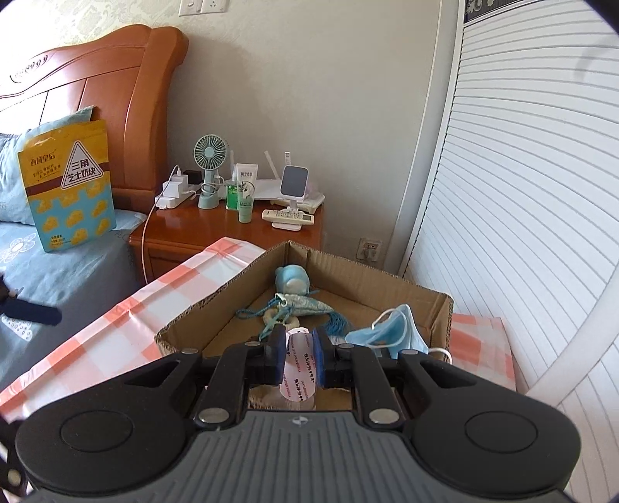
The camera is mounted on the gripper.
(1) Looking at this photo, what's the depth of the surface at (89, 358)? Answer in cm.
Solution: Approx. 27.9 centimetres.
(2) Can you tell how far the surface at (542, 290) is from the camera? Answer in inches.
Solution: Approx. 12.8 inches.
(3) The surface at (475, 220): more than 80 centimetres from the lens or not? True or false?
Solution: False.
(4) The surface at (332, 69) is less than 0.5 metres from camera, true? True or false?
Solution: False.
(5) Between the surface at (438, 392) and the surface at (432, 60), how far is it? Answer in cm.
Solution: Approx. 99.5 centimetres.
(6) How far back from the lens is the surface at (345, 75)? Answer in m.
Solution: Approx. 0.747 metres.
